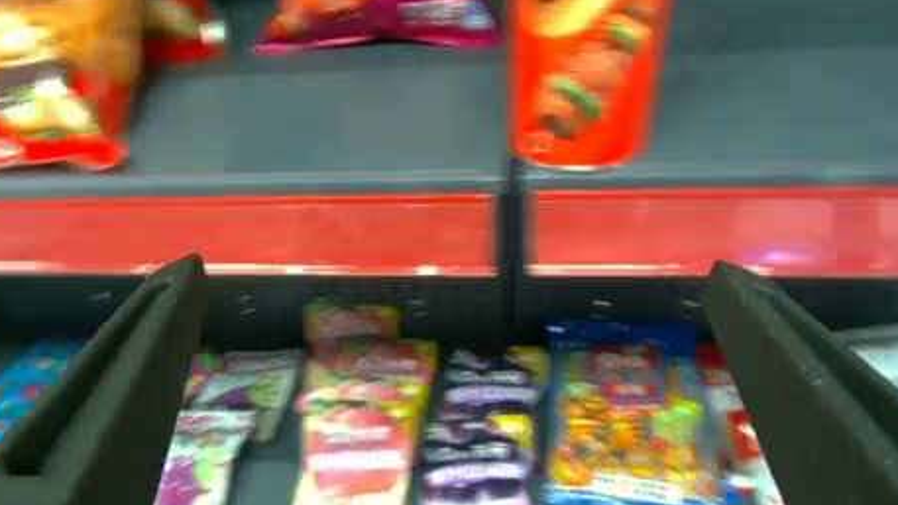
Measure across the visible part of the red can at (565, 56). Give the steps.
True span ≈ 6.3 cm
Opposite edges: (513, 56), (661, 56)
Apparent span = 661 - 513 = 148 px
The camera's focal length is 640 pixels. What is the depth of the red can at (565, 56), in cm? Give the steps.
Distance from the camera = focal length * true span / apparent span = 640 * 6.3 / 148 = 27.2 cm
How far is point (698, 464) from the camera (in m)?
0.599
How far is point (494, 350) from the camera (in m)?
0.750
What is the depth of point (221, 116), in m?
0.377
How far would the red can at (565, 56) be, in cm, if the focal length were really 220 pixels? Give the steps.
Distance from the camera = focal length * true span / apparent span = 220 * 6.3 / 148 = 9.4 cm
